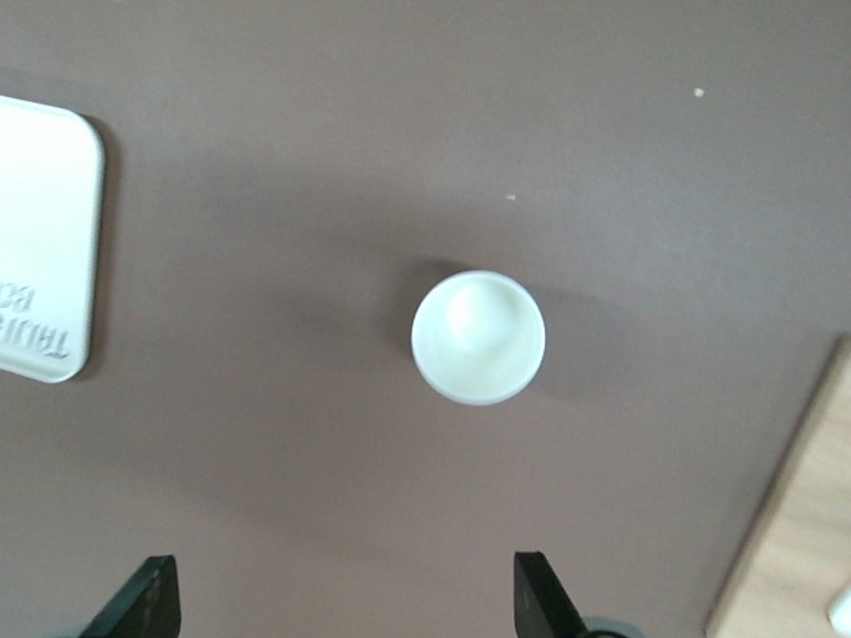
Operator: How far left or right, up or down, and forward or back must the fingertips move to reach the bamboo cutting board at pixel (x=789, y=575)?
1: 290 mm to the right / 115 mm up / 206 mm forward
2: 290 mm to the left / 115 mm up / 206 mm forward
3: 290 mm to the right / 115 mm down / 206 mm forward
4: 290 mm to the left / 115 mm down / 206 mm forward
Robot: 3
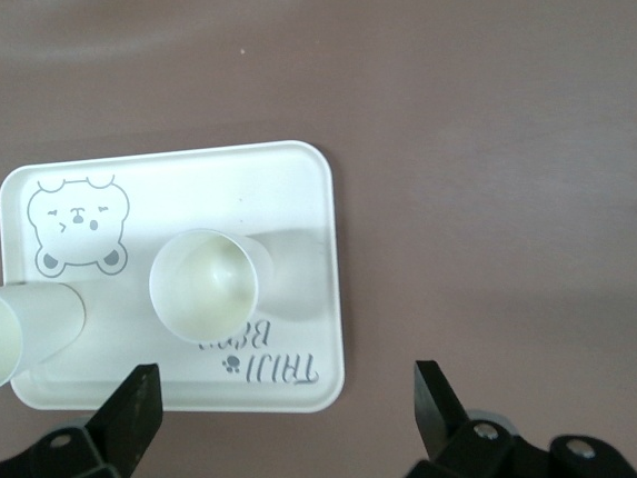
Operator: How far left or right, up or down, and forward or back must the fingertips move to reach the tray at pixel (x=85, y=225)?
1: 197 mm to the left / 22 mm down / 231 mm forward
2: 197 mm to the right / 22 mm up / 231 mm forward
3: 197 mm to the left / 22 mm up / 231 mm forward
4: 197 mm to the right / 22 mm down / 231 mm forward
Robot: 3
